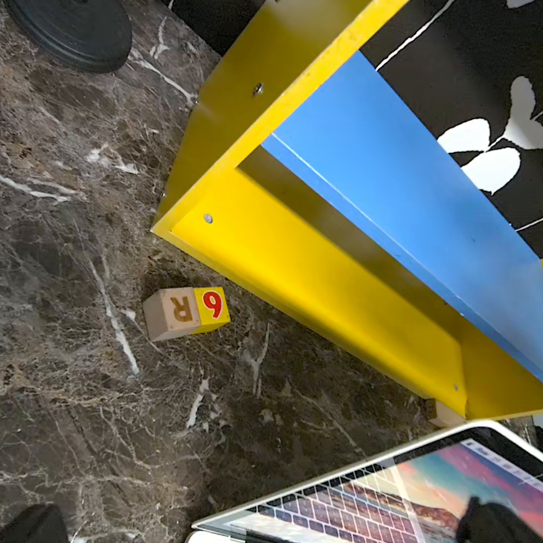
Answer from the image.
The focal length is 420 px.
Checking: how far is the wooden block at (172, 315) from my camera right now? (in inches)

11.9 in

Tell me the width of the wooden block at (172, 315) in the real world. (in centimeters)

3.9 cm

